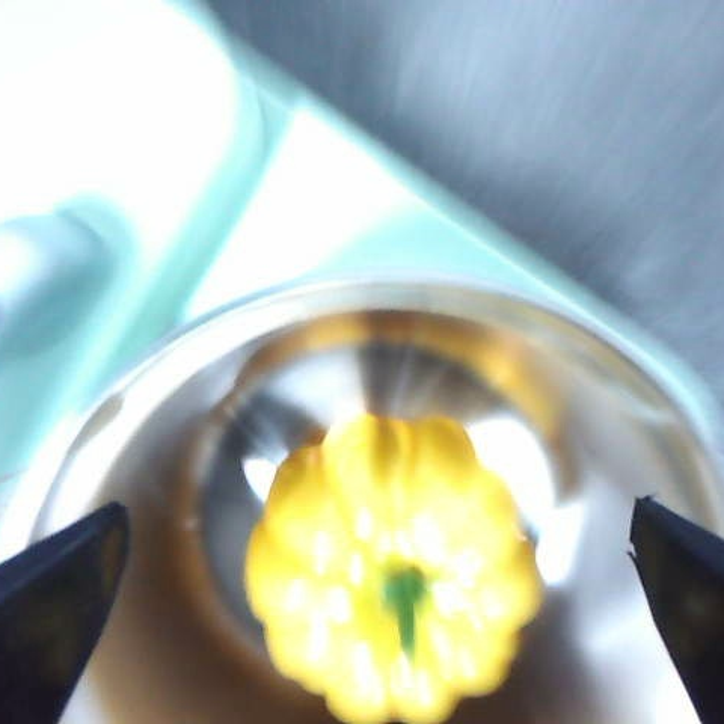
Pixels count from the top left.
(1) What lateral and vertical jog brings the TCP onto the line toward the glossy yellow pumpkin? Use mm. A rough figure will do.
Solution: Right 3 millimetres, down 37 millimetres
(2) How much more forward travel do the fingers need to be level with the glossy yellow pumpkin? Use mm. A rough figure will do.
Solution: Approximately 35 millimetres
